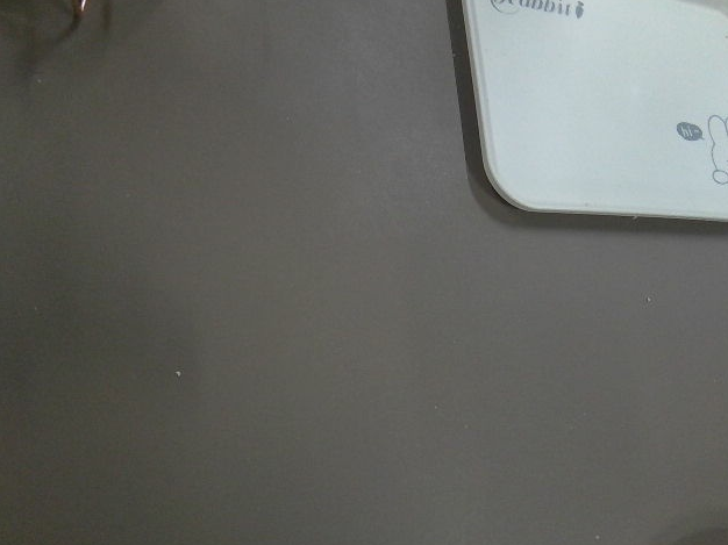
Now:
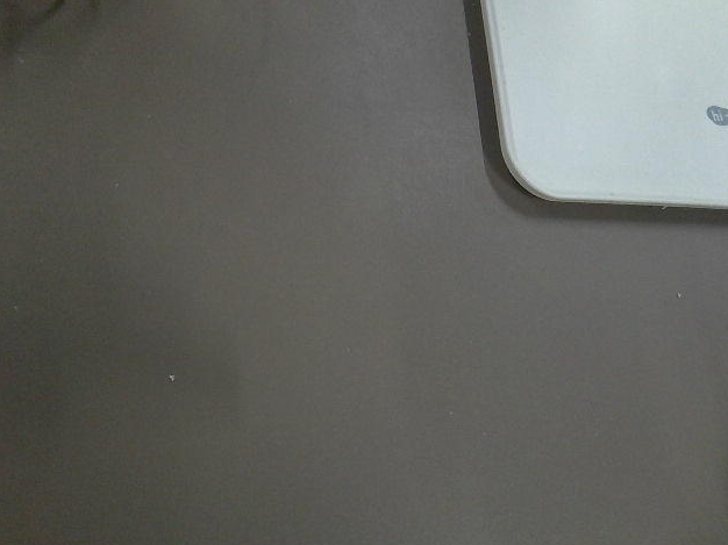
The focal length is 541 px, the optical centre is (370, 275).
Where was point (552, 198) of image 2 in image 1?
[531, 208]
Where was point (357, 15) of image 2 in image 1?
[350, 38]
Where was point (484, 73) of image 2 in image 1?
[468, 92]
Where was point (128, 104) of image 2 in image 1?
[137, 120]
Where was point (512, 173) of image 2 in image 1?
[493, 185]
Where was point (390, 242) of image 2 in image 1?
[379, 249]
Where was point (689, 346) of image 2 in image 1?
[658, 347]
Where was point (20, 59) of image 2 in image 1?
[37, 79]
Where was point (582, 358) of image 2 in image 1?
[557, 357]
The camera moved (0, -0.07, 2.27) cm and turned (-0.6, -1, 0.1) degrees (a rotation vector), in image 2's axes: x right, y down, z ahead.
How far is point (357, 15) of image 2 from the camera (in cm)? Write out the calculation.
Match in image 1: (350, 38)
Lens distortion: small
Without the rotation = (350, 38) rotated by (0.6, 1, -0.1) degrees = (359, 31)
Parallax in y = 31 - 15 = 16 px
Pixels from centre = 31 - 275 = -244 px
Depth = (focal length · move down - pixels from centre · move ahead) / parallax = (541 · (-0.07) - (-244) · 2.27) / 16 = (-37.87 - (-553.88)) / 16 = 516.01 / 16 = 32.3 cm
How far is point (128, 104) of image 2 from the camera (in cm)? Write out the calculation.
Match in image 1: (137, 120)
Lens distortion: small
Without the rotation = (137, 120) rotated by (0.6, 1, -0.1) degrees = (147, 115)
Parallax in x = 147 - 128 = 19 px
Pixels from centre = 147 - 370 = -223 px
Depth = (focal length · move right - pixels from centre · move ahead) / parallax = (541 · 0 - (-223) · 2.27) / 19 = (0 - (-506.21)) / 19 = 506.21 / 19 = 26.6 cm
